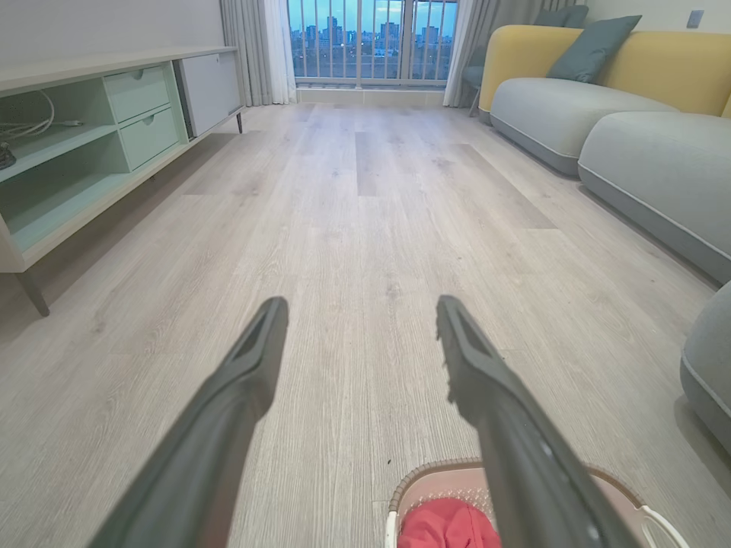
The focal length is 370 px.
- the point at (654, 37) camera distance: 196 cm
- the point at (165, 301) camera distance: 97 cm
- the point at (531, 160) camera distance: 209 cm
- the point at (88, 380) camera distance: 76 cm
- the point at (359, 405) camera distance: 72 cm
